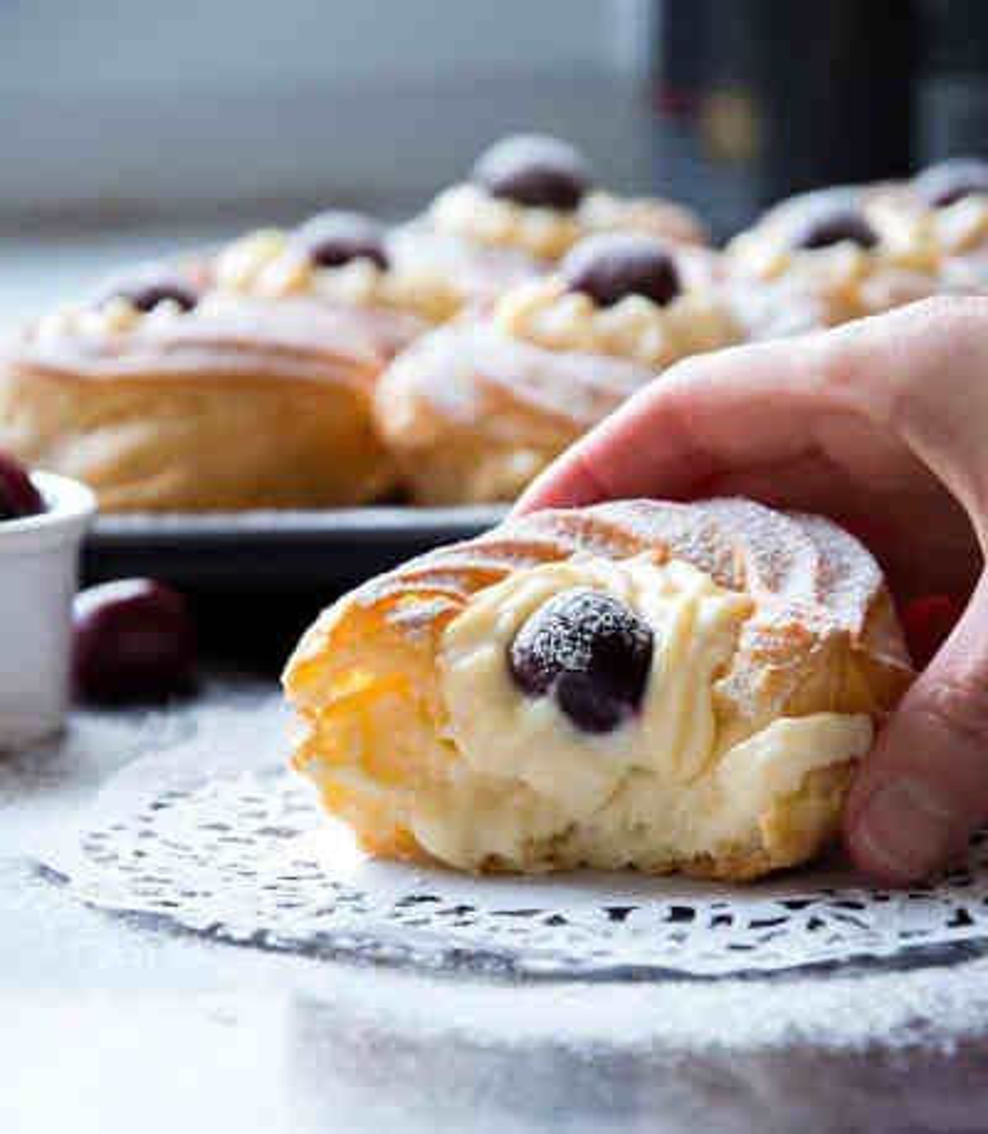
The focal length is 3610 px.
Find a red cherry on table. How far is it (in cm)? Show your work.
Position in the image: (132, 641)
Opposite edges: (82, 697), (176, 591)
Size in the image = sqrt((176 - 82)^2 + (697 - 591)^2) = 142 px
Actual size ≈ 2.4 cm
Depth = focal length * actual size / size in the image = 3610 * 2.4 / 142 = 61.0 cm
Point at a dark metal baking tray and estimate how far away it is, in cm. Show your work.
Position in the image: (275, 544)
Opposite edges: (87, 554), (502, 515)
Size in the image = sqrt((502 - 87)^2 + (554 - 515)^2) = 417 px
Actual size ≈ 7.5 cm
Depth = focal length * actual size / size in the image = 3610 * 7.5 / 417 = 64.9 cm
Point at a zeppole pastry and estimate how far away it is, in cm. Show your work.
Position in the image: (606, 693)
Opposite edges: (300, 727), (907, 658)
Size in the image = sqrt((907 - 300)^2 + (727 - 658)^2) = 611 px
Actual size ≈ 8.3 cm
Depth = focal length * actual size / size in the image = 3610 * 8.3 / 611 = 49.0 cm
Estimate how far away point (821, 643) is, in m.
0.484
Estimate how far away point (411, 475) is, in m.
0.694
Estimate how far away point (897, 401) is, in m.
0.499
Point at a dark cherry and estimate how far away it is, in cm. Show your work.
Position in the image: (584, 658)
Opposite edges: (529, 618), (640, 700)
Size in the image = sqrt((640 - 529)^2 + (700 - 618)^2) = 138 px
Actual size ≈ 1.8 cm
Depth = focal length * actual size / size in the image = 3610 * 1.8 / 138 = 47.1 cm
